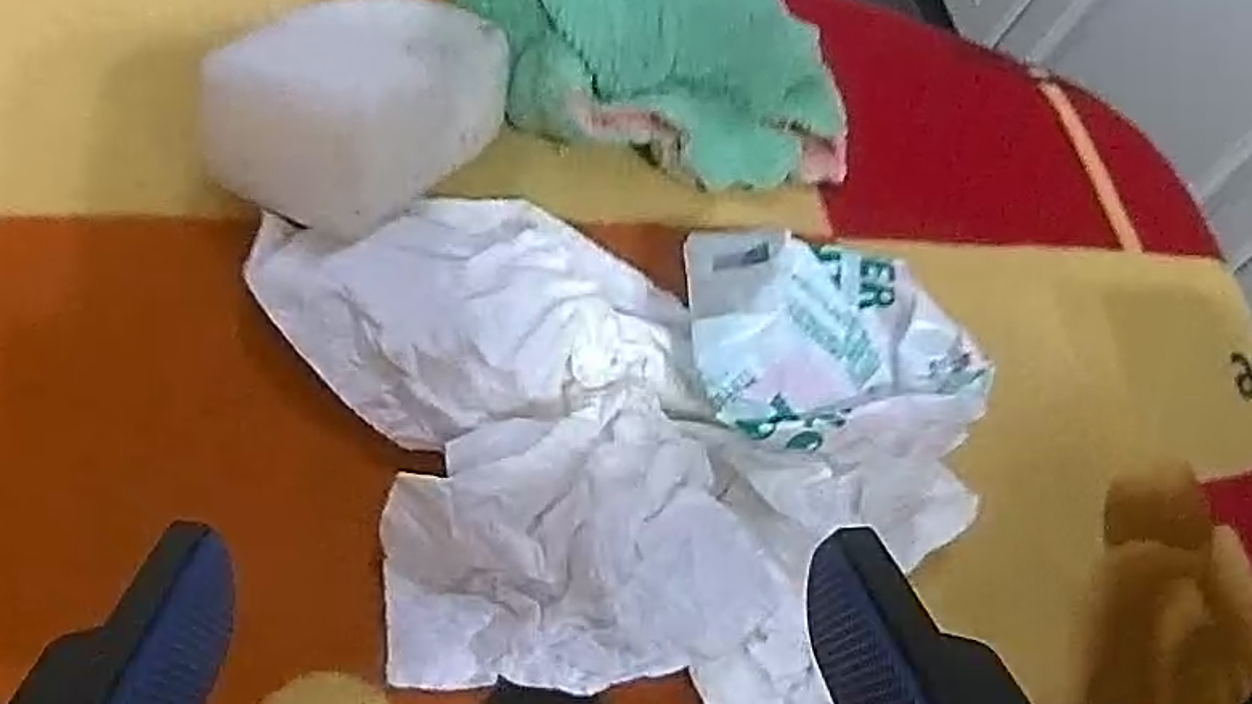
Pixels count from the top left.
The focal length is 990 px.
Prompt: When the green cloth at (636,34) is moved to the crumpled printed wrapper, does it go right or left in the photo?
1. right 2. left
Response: 1

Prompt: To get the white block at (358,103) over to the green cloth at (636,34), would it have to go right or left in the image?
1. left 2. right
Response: 2

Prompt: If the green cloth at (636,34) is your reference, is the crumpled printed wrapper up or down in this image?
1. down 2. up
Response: 1

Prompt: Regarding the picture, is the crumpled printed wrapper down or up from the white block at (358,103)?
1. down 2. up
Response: 1

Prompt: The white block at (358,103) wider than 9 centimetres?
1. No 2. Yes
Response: 1

